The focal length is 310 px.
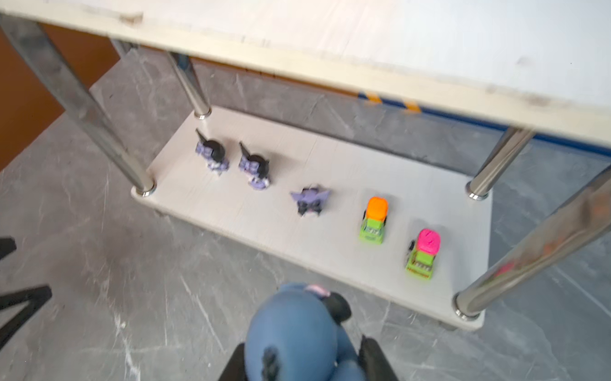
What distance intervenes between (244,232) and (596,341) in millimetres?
473

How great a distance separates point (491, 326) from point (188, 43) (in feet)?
1.513

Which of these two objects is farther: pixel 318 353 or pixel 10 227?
pixel 10 227

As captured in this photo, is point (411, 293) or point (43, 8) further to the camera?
point (411, 293)

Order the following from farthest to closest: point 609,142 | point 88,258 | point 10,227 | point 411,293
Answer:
point 10,227
point 88,258
point 411,293
point 609,142

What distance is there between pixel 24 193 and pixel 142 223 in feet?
0.803

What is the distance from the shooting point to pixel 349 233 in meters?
0.414

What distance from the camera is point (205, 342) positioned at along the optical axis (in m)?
0.415

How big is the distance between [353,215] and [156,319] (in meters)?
0.306

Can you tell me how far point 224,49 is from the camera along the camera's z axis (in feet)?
0.570

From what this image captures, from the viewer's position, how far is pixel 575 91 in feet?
0.425

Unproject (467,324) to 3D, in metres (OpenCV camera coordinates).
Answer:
(0.183, 0.141, 0.350)

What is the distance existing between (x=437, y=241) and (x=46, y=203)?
635mm

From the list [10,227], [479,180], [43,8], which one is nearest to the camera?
[43,8]

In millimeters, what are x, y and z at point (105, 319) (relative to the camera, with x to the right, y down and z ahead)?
(-280, 168, 436)

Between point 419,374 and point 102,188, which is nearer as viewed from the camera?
point 419,374

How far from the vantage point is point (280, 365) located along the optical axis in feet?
0.236

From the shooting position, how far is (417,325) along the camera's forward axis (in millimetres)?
413

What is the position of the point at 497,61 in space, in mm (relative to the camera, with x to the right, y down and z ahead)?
(90, -57, 143)

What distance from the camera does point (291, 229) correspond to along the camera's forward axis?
421 mm

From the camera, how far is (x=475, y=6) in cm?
17.0

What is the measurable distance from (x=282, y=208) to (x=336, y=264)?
107mm

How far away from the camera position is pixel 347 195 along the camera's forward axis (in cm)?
44.3
